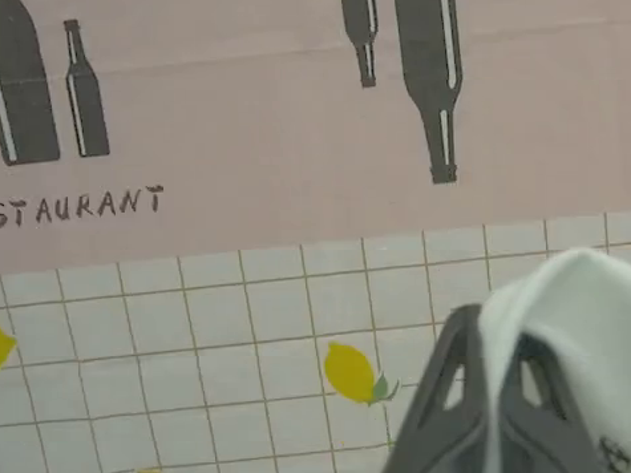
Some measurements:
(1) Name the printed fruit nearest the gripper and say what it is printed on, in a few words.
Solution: A lemon, on the white grid
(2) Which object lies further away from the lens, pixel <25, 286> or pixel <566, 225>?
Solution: pixel <25, 286>
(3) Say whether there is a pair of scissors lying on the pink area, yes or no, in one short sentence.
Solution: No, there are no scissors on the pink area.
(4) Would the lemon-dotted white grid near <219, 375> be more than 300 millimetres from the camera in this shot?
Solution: yes
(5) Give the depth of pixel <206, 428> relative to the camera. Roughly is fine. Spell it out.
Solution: five hundred eighty-eight millimetres
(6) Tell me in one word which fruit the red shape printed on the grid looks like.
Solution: Lemon (yellow)
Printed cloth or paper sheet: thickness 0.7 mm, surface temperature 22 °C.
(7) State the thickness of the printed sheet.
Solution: 0.7 mm
